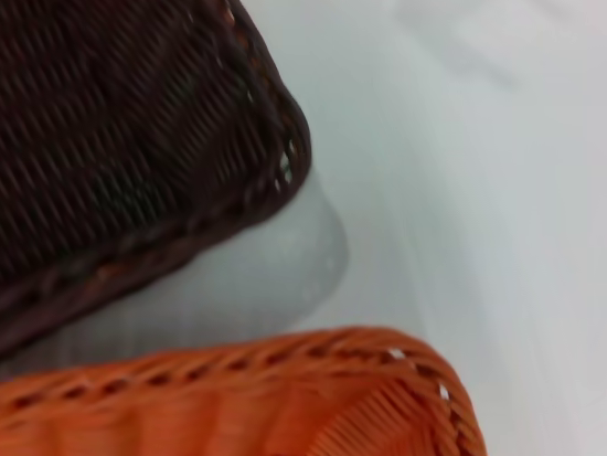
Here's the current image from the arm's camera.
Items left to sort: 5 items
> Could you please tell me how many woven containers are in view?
There are two woven containers in view.
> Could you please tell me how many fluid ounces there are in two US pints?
There are 32 US fluid ounces in two US pints.
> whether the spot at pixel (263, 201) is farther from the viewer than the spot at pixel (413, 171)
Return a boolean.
False
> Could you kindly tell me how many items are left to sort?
There are 5 items left to sort.
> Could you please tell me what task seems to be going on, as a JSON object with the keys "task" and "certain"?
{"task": "unclear; no action is visible", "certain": false}
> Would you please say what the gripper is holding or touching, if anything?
Nothing that can be seen
